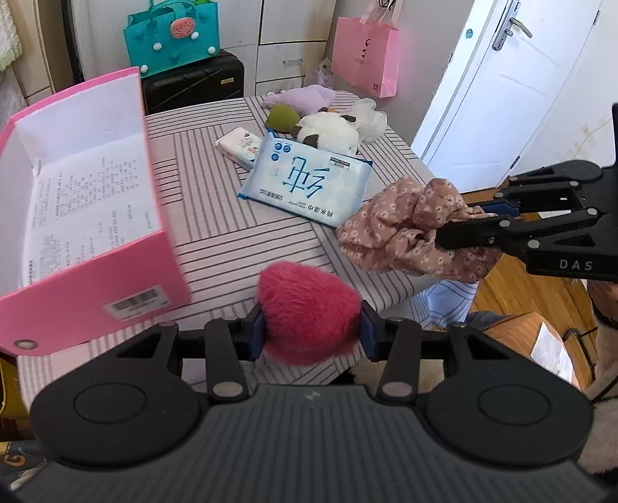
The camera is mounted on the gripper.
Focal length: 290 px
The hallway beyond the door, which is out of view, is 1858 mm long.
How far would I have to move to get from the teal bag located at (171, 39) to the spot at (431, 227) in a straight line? about 89.2 cm
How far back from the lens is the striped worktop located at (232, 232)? about 29.0 cm
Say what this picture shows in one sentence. A black gripper holds a fuzzy pink object over a striped tabletop, while another gripper on the right holds a piece of patterned fabric.
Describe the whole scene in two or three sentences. Two black grippers are working at a table with a striped covering, one holding a fuzzy pink object and the other a brownish-pink patterned cloth. A pink box with a white inside stands on the left, and a blue and white packet and some soft toys lie further back. Behind the table are pale cabinets, a teal bag, a black case, a pink bag and a white door.
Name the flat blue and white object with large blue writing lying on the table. It is a soft plastic packet that looks like a pack of wipes or tissues.
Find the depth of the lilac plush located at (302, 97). about 41.0 cm
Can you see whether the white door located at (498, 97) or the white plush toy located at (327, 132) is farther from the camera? the white door
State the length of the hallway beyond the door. 1858 mm
